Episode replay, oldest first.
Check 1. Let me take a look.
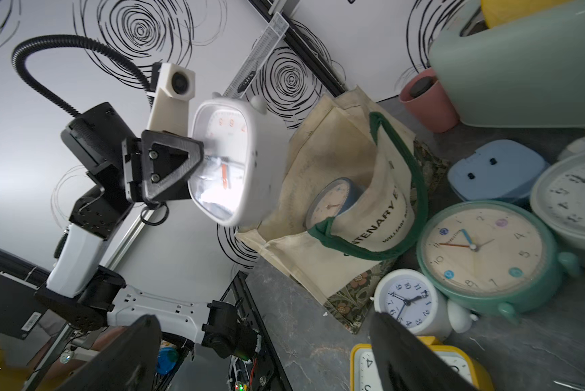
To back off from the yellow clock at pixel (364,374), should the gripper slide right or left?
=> Left
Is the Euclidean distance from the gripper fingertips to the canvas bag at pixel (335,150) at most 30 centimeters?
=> No
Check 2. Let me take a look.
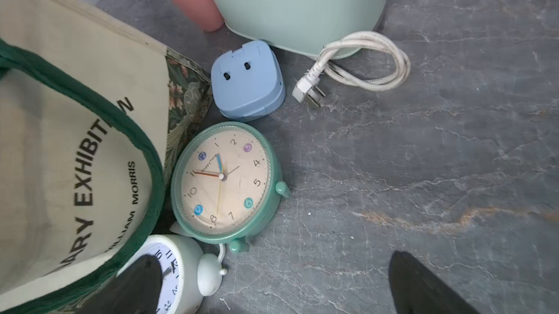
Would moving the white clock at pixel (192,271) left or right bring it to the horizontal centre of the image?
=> Right
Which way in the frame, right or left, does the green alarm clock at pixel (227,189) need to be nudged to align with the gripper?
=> Right
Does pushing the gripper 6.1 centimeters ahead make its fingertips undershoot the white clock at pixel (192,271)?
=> Yes
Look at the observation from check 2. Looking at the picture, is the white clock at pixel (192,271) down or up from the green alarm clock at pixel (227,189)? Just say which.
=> Down
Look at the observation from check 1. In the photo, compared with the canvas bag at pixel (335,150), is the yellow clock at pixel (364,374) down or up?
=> Down
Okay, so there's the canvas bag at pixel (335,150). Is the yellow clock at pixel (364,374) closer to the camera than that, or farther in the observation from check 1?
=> Closer
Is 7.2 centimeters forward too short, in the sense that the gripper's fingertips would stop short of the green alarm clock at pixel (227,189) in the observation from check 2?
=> Yes
